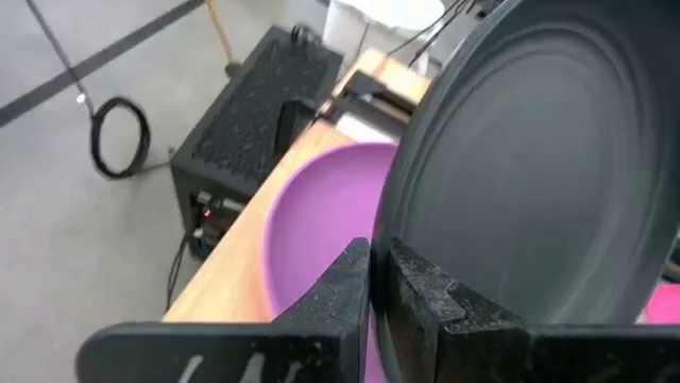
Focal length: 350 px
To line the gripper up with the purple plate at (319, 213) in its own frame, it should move 27 millimetres to the left and 38 millimetres down.
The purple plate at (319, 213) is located 132 millimetres from the end effector's fingertips.
